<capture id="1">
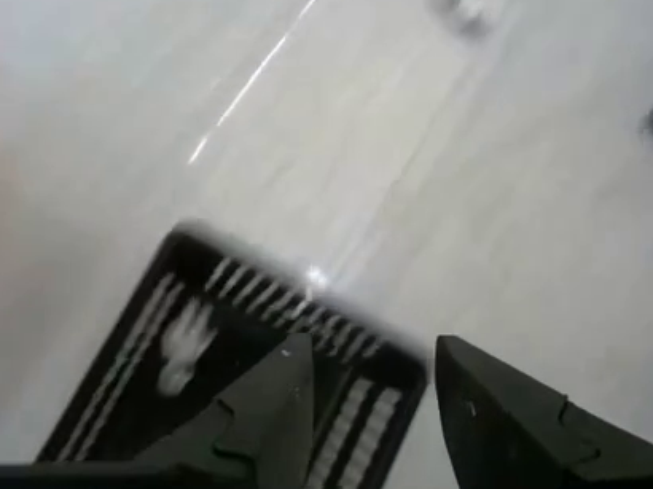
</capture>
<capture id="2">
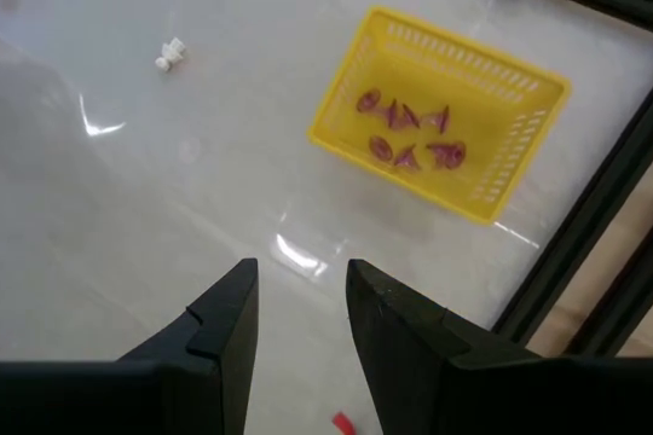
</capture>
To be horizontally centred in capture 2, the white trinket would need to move right.
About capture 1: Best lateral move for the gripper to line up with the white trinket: left.
